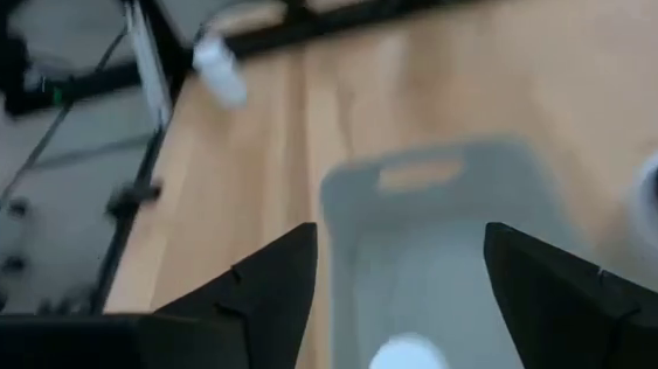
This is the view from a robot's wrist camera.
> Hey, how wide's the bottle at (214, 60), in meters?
Around 0.046 m.
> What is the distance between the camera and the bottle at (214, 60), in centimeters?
Around 43.3 cm.
